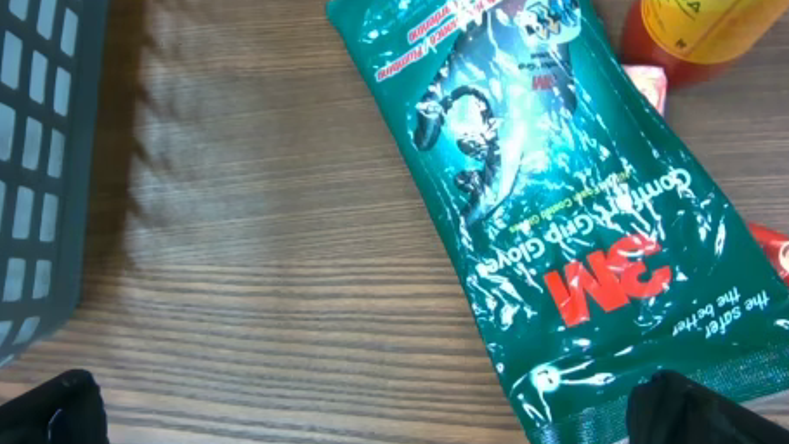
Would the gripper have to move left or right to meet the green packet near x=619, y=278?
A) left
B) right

B

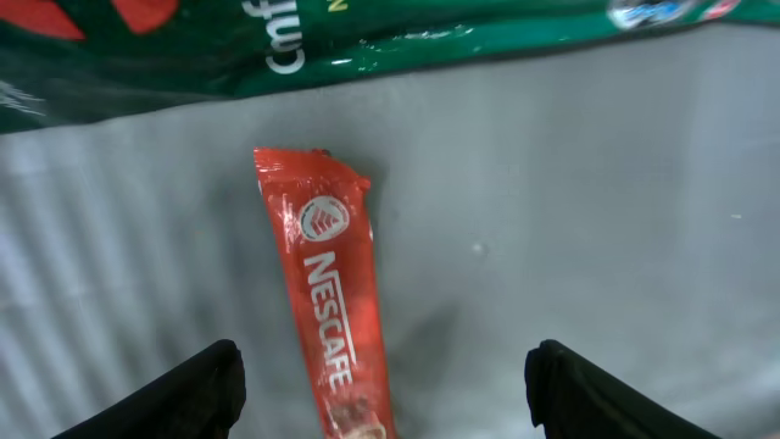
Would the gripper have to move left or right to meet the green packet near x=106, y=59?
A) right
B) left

B

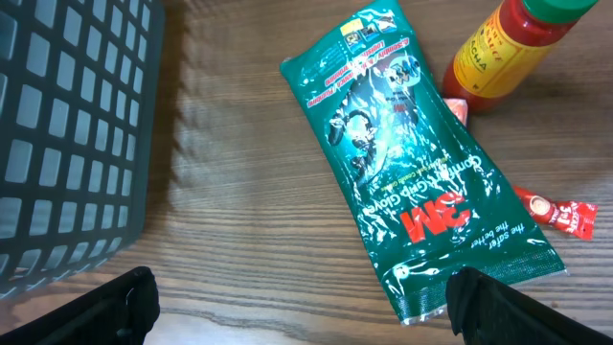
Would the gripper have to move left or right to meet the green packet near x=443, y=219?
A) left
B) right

B

